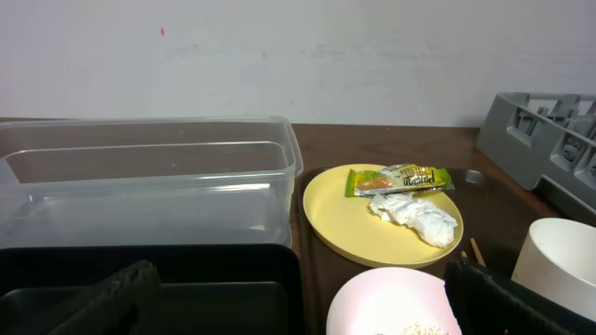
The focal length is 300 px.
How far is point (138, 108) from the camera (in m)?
0.57
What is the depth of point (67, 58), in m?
0.52
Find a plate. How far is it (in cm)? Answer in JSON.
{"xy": [375, 242], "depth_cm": 33.3}
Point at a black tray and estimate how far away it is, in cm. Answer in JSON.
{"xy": [230, 284], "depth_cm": 28.0}
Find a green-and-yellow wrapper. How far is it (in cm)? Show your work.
Location: (404, 177)
Edge pixels: (346, 183), (448, 175)
Size in pixels = sqrt((448 - 346)**2 + (183 - 175)**2) = 102 px
Physical size ~ 13.3 cm
Depth = focal length * physical size / size in pixels = 300 * 13.3 / 102 = 39.1 cm
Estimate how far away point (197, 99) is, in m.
0.57
